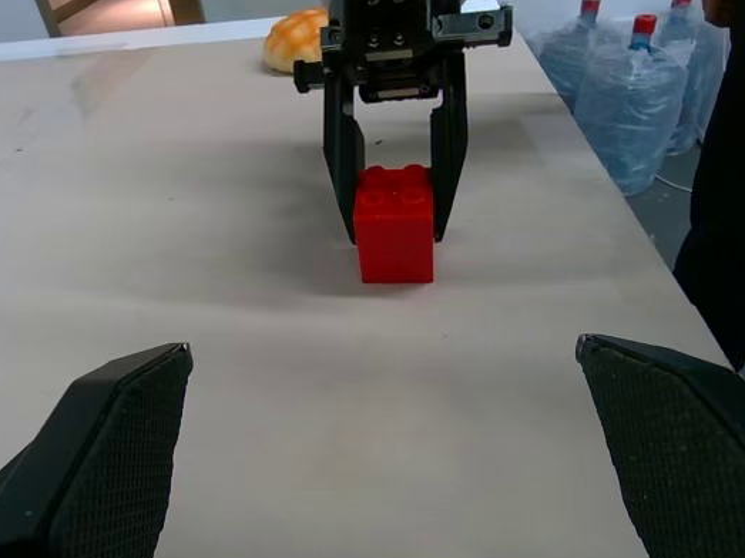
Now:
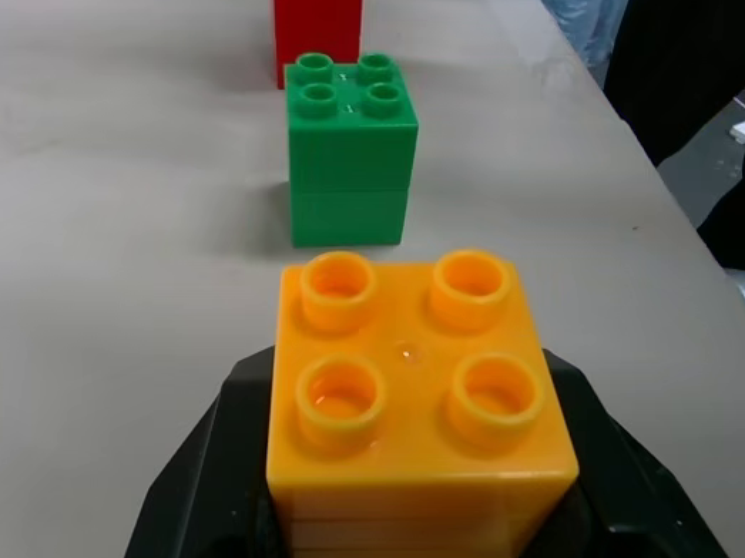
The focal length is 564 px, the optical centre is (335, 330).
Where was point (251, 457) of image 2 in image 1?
on the gripper
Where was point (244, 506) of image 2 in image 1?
on the gripper
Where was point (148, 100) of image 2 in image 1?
[250, 306]
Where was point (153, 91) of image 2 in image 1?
[253, 297]
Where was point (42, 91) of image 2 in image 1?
[163, 301]
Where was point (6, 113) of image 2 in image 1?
[135, 324]
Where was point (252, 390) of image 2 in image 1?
on the gripper
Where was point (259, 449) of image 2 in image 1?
on the gripper
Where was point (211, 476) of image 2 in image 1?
on the gripper
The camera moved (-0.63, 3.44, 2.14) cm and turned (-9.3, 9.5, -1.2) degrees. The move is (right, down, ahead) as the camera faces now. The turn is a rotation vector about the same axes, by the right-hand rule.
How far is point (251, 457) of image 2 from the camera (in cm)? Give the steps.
Same point in image 1: it moves with the camera, so can't triangulate
Estimated depth ~ 6.6 cm
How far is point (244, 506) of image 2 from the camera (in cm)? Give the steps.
Same point in image 1: it moves with the camera, so can't triangulate
Estimated depth ~ 6.0 cm
